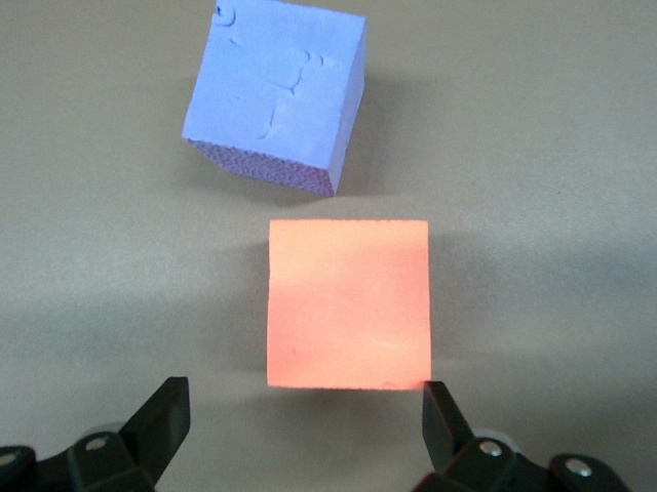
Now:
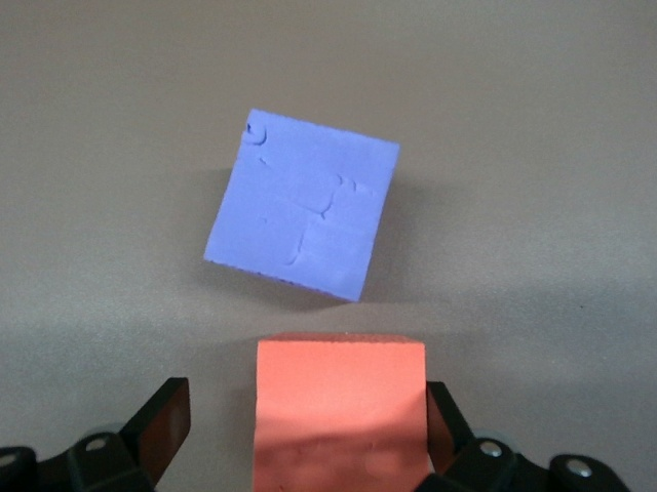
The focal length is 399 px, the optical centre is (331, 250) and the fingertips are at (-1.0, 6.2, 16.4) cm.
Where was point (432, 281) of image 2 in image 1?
[413, 172]
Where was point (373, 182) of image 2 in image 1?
[339, 56]
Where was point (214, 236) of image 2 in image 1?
[190, 115]
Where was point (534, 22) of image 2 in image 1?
out of view
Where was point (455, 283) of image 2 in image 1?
[436, 174]
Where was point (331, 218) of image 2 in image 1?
[300, 93]
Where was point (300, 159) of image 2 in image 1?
[268, 37]
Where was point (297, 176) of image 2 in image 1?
[266, 54]
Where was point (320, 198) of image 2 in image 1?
[289, 74]
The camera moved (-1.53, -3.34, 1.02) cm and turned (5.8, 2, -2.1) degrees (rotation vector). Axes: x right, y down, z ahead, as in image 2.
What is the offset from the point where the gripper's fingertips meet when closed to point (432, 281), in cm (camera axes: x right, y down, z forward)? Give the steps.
Match in image 1: (413, 172)
Lens distortion: small
Corrected for the turn = (413, 172) rotated by (-5.8, -2, 2.1) degrees = (400, 216)
Shift in y = 216 - 281 = -65 px
Pixels from centre = 216 - 250 = -34 px
Depth = (focal length * move down - pixels from centre * move ahead) / shift = (399 * (-3.34) - (-34) * 1.02) / (-65) = (-1332.66 - (-34.68)) / (-65) = -1297.98 / (-65) = 20.0 cm
Right of the camera = (x - centre x) * depth / focal length = (432 - 331) * 20.0 / 399 = 5.1 cm
Down from the camera = (y - centre y) * depth / focal length = (281 - 250) * 20.0 / 399 = 1.6 cm
From the fingertips = (right, down, depth) - fingertips = (5.1, 1.6, 20.0) - (-1.0, 6.2, 16.4) = (6.1, -4.6, 3.6) cm
Between the fingers? no
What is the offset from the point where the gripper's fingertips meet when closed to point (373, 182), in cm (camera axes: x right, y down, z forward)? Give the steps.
Match in image 1: (339, 56)
Lens distortion: small
Corrected for the turn = (339, 56) rotated by (-5.8, -2, 2.1) degrees = (331, 104)
Shift in y = 104 - 182 = -78 px
Pixels from centre = 104 - 250 = -146 px
Depth = (focal length * move down - pixels from centre * move ahead) / shift = (399 * (-3.34) - (-146) * 1.02) / (-78) = (-1332.66 - (-148.92)) / (-78) = -1183.74 / (-78) = 15.2 cm
Right of the camera = (x - centre x) * depth / focal length = (373 - 331) * 15.2 / 399 = 1.6 cm
Down from the camera = (y - centre y) * depth / focal length = (182 - 250) * 15.2 / 399 = -2.6 cm
From the fingertips = (right, down, depth) - fingertips = (1.6, -2.6, 15.2) - (-1.0, 6.2, 16.4) = (2.6, -8.8, -1.2) cm
Between the fingers? no
